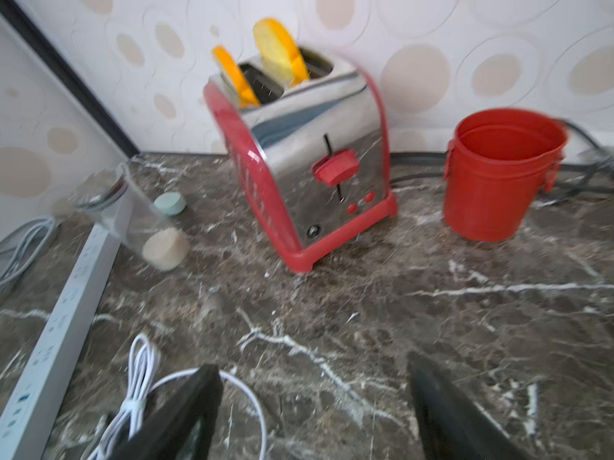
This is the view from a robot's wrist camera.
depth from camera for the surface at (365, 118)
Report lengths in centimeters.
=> 26.6
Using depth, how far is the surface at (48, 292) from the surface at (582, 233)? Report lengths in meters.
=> 0.815
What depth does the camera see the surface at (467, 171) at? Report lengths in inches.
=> 10.6
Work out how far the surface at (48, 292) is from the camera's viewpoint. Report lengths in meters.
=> 0.477
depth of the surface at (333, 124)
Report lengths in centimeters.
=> 25.7
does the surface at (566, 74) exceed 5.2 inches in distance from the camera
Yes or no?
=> yes
